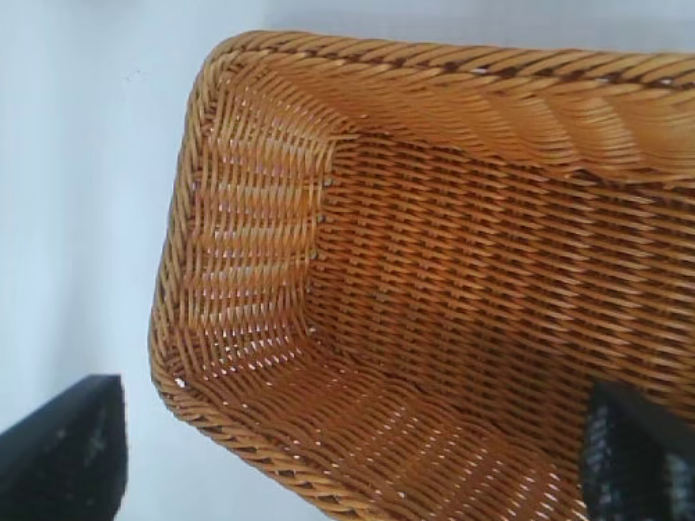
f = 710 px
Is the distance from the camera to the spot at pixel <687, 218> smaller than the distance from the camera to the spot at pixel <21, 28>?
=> Yes.
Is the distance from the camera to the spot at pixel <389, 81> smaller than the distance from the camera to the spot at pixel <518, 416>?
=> Yes.
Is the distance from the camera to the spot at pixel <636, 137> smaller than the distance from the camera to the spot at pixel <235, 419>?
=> Yes.
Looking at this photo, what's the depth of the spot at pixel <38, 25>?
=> 59.6 cm from the camera.
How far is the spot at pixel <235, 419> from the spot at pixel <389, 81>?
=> Just about 16.4 cm.
